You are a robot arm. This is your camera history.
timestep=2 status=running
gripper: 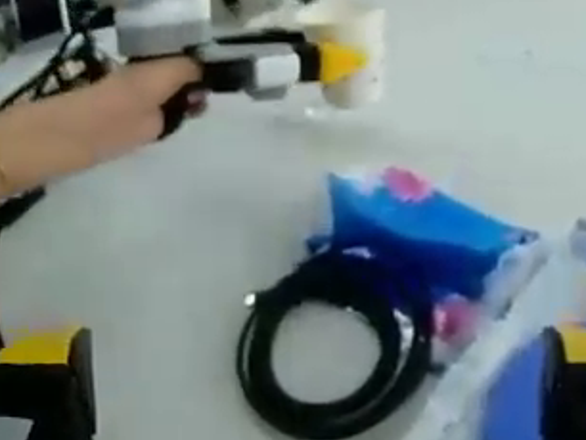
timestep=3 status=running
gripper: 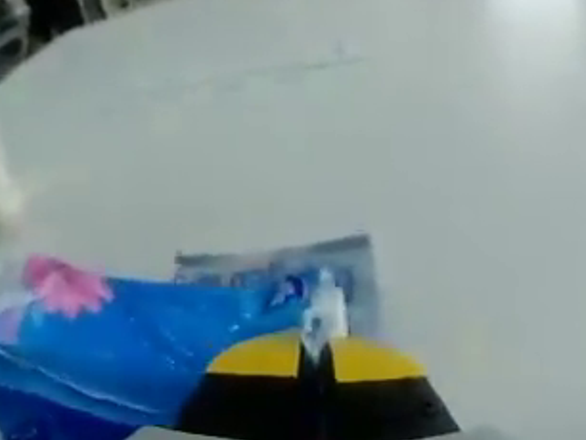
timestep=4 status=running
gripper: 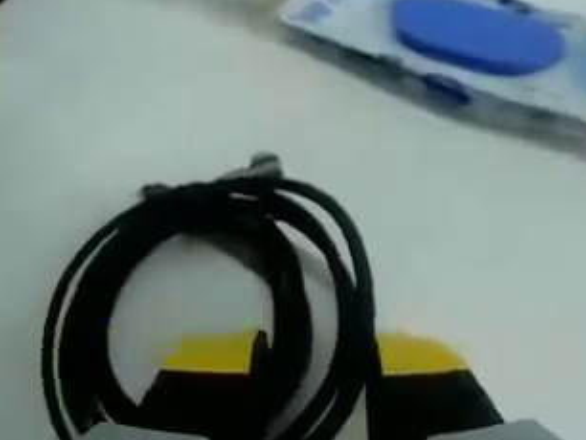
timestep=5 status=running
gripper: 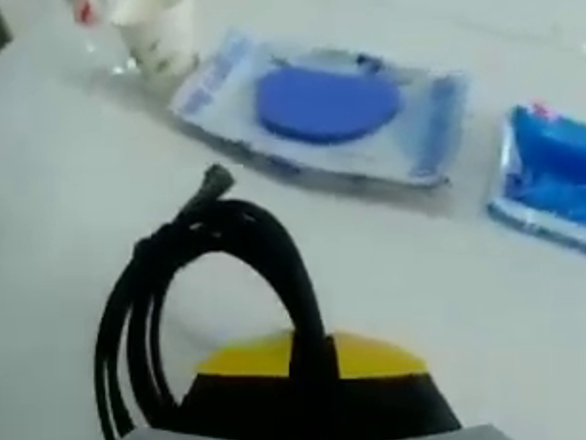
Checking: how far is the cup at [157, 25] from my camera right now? 27.0 centimeters
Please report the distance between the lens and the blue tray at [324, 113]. 26.9 centimeters
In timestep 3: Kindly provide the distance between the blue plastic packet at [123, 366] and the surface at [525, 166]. 23.9 centimeters
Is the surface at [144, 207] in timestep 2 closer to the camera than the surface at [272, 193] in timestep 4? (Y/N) N
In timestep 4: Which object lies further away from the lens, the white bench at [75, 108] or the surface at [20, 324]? The white bench at [75, 108]
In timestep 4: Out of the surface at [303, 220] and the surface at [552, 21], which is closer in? The surface at [303, 220]
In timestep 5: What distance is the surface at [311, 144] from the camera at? 26.3 centimeters
